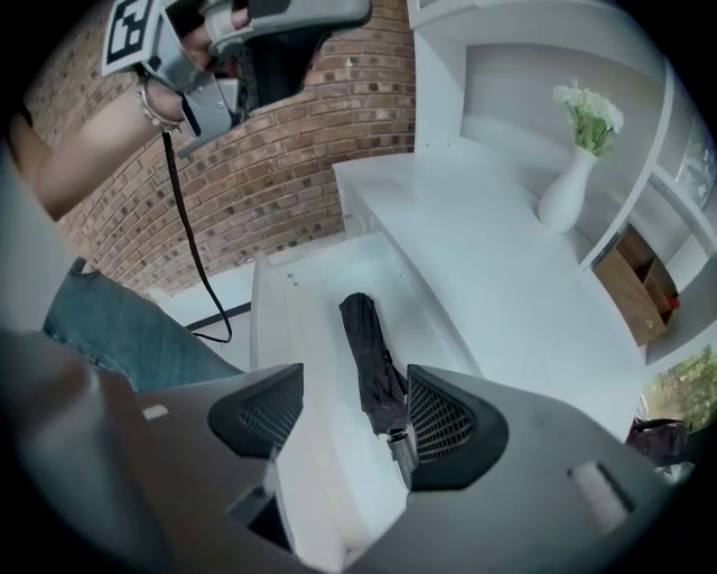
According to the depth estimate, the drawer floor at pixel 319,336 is 322 mm from the camera.
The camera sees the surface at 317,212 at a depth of 816 mm.
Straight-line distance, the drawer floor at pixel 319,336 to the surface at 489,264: 343 mm.
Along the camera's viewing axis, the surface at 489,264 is 250 mm out.
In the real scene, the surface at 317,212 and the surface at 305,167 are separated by 233 mm, point to point.
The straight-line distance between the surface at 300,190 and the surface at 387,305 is 681 mm.
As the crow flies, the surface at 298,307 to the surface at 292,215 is 609 mm.
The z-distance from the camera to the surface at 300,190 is 700 mm.
